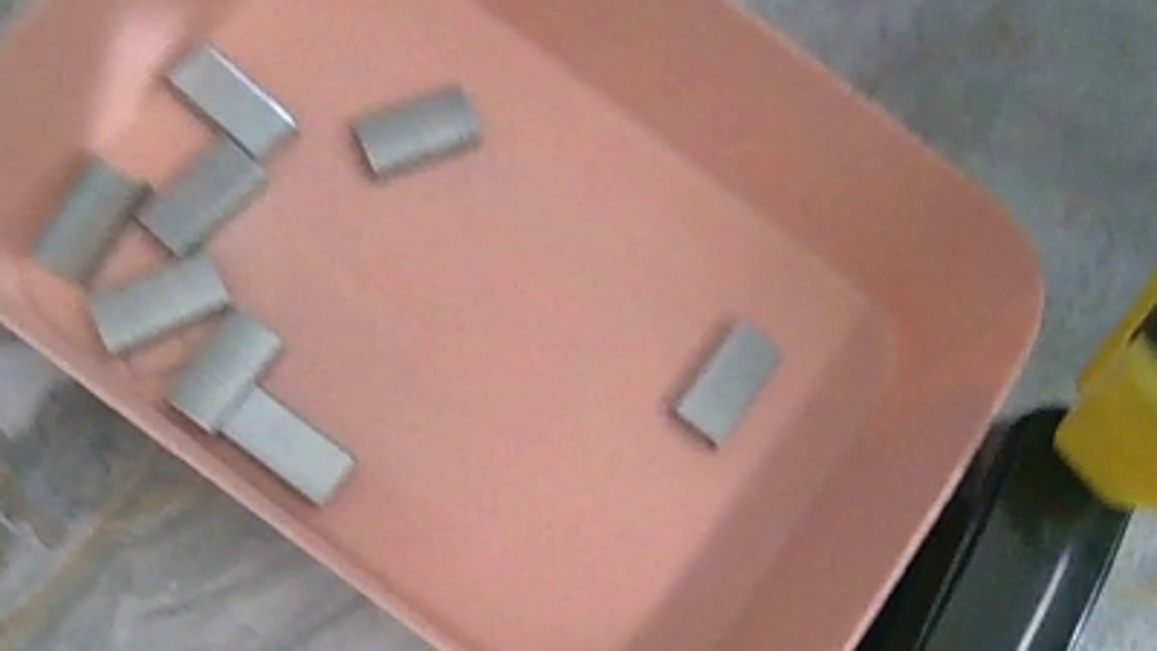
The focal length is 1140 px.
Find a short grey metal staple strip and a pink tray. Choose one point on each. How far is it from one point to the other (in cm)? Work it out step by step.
Short grey metal staple strip: at (183, 293), depth ~ 22.8 cm
Pink tray: at (493, 316), depth ~ 24.2 cm
Offset in the image plane ~ 6.2 cm
Depth offset = 24.2 - 22.8 = 1.4 cm
Total distance = sqrt(offset in the image plane**2 + depth offset**2) = sqrt(6.2**2 + 1.4**2) = 6.4 cm
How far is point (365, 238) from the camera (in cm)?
24.1
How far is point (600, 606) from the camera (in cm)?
23.4
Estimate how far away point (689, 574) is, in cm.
23.8
